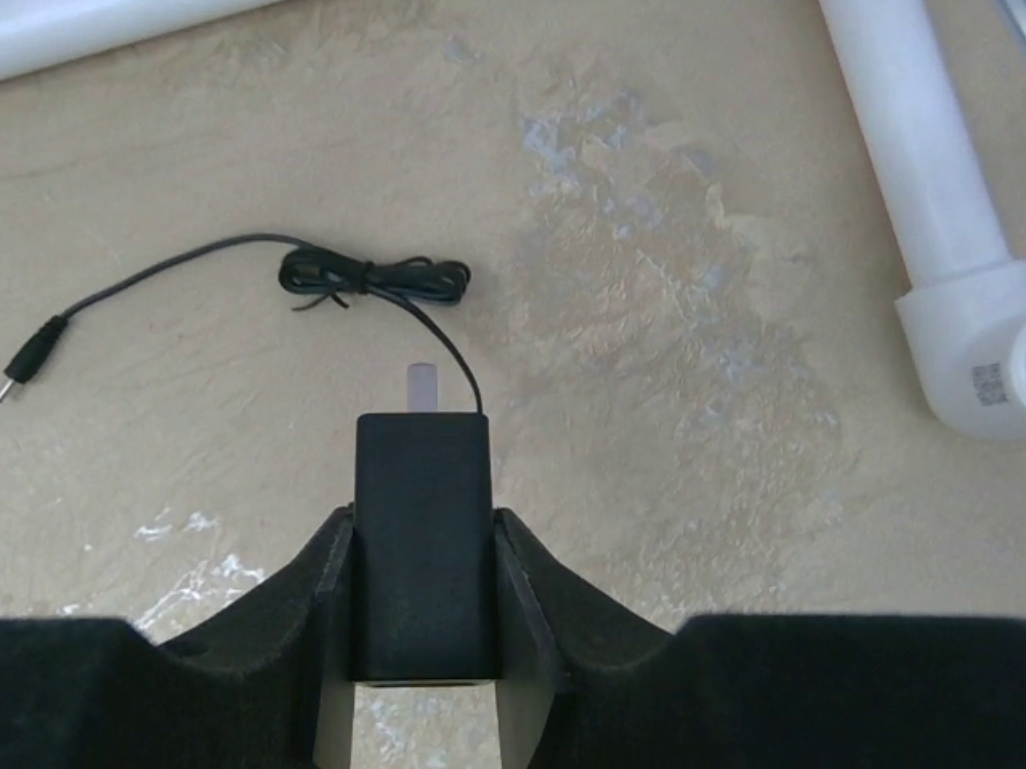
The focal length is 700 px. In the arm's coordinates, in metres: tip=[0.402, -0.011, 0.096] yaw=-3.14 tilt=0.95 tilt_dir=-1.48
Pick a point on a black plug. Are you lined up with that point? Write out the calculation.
Black plug: pixel (29, 359)
Where the gripper would land if lowered vertically: (427, 517)
Gap right in the picture: about -0.149 m
Gap up in the picture: about 0.050 m
Picture right, in the arm's axes = (cos(yaw), sin(yaw)) = (cos(-3.14), sin(-3.14)) = (-1.000, -0.002)
Picture up, in the arm's axes = (-sin(yaw), cos(yaw)) = (0.002, -1.000)
Move = gap right * picture right + gap up * picture up = -0.149 * (-1.000, -0.002) + 0.050 * (0.002, -1.000) = (0.149, -0.050) m
Target = tip + move = (0.402, -0.011) + (0.149, -0.050) = (0.551, -0.061) m
Length of the move = sqrt(0.149^2 + (-0.050)^2) = 0.157 m
Lined up (within 0.02 m)? 0.157 >= 0.02, so no
